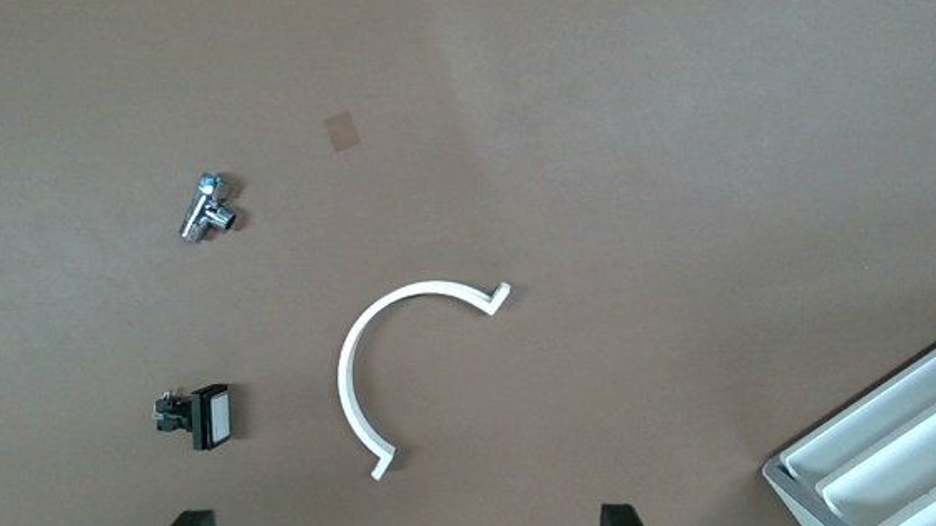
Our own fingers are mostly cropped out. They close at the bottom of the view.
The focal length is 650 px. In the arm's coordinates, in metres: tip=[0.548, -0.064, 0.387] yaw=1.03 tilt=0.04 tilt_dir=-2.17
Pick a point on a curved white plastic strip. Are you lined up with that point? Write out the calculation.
Curved white plastic strip: at (487, 303)
Going straight down, the gripper lands at: (461, 309)
Gap right in the picture ≈ 0.021 m
Gap up in the picture ≈ 0.007 m
Picture right, in the arm's axes = (cos(yaw), sin(yaw)) = (cos(1.03), sin(1.03)) = (0.515, 0.857)
Picture up, in the arm's axes = (-sin(yaw), cos(yaw)) = (-0.857, 0.515)
Move = gap right × picture right + gap up × picture up = 0.021 × (0.515, 0.857) + 0.007 × (-0.857, 0.515) = (0.005, 0.022) m
Goal = tip + move = (0.548, -0.064) + (0.005, 0.022) = (0.553, -0.042) m
Distance to move = √(0.005² + 0.022²) = 0.023 m
Lined up (within 0.02 m)? 0.023 ≥ 0.02, so no
